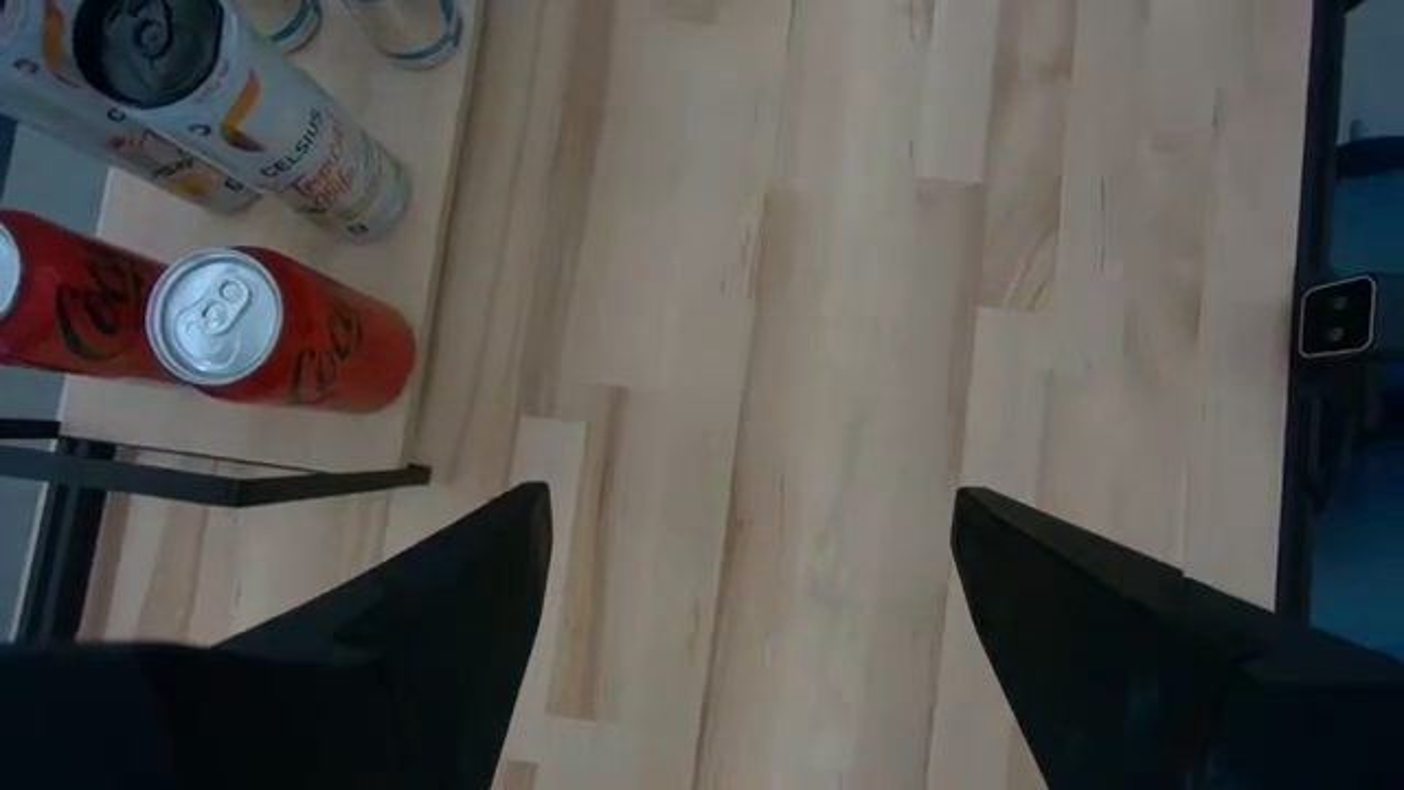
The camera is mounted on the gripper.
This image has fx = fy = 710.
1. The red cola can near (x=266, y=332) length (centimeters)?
12.1 centimeters
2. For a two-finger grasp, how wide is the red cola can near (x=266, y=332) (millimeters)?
59 millimeters
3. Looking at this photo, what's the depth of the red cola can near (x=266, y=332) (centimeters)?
27.3 centimeters
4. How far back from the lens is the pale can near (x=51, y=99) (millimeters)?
281 millimeters
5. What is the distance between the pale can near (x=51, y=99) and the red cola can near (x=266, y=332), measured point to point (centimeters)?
13.1 centimeters
